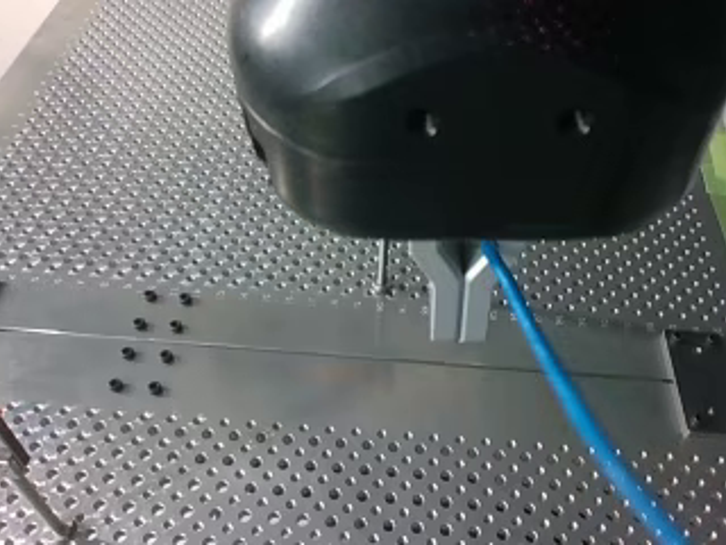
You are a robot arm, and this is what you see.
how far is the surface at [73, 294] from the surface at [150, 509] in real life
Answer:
Roughly 22 cm.
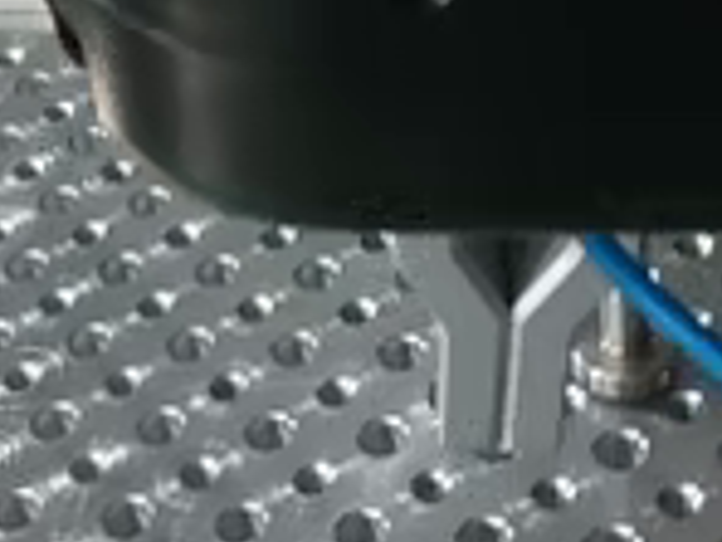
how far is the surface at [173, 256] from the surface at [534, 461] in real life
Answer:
Roughly 9 cm.
